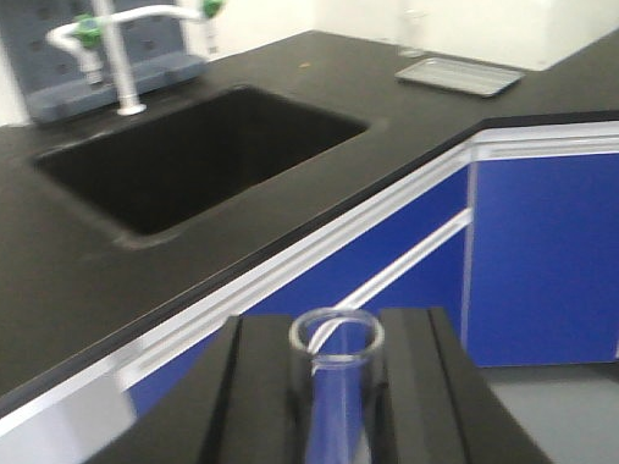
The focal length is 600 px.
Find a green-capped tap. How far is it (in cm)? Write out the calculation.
Position in the image: (89, 31)
Opposite edges: (87, 15), (87, 48)
Size in the image = 48 - 15 = 33 px
Physical size ≈ 5.0 cm
Distance from the camera = focal length · physical size / size in the image = 600 · 5.0 / 33 = 90.9 cm
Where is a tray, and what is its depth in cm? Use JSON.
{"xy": [471, 78], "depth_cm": 128.7}
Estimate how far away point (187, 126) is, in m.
1.28
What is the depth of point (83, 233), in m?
0.85
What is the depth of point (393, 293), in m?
1.13
